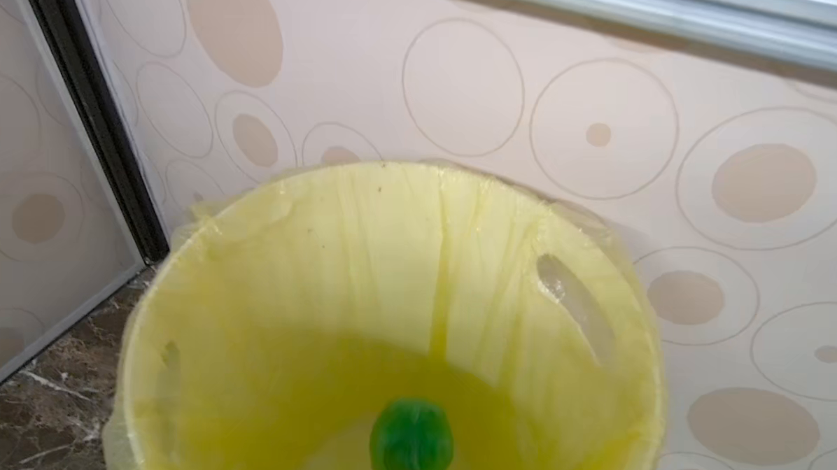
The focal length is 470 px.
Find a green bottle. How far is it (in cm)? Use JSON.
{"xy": [413, 443], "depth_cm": 42.3}
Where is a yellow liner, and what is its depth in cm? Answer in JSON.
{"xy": [336, 236], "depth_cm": 35.8}
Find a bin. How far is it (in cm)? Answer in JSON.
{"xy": [638, 367], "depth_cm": 24.5}
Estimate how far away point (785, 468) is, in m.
0.460
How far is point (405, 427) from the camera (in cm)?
42.7
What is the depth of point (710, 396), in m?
0.450
